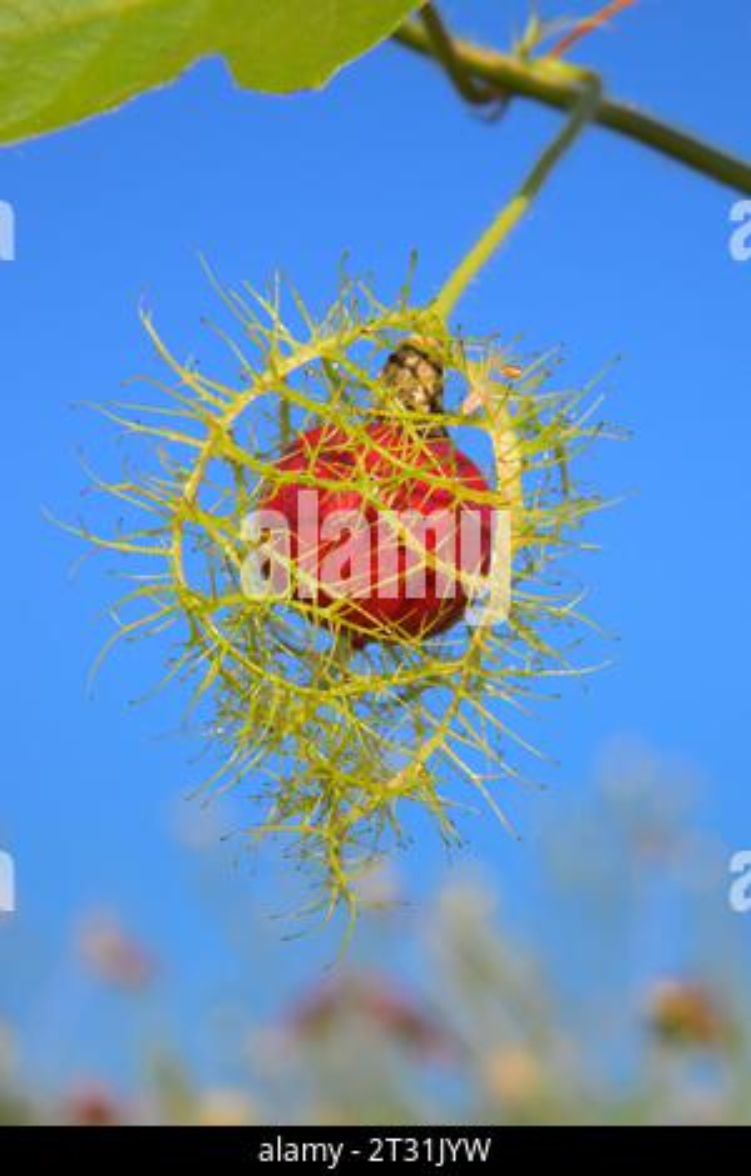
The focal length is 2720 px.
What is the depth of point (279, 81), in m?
0.210
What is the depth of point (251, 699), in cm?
24.0
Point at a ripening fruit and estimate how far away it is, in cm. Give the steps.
Location: (384, 516)
Edge pixels: (361, 646), (404, 346)
Apparent size = √((404 − 361)² + (646 − 346)²) = 303 px
Real size ≈ 2.6 cm
Distance from the camera = focal length × real size / apparent size = 2720 × 2.6 / 303 = 23.3 cm
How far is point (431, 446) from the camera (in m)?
0.237
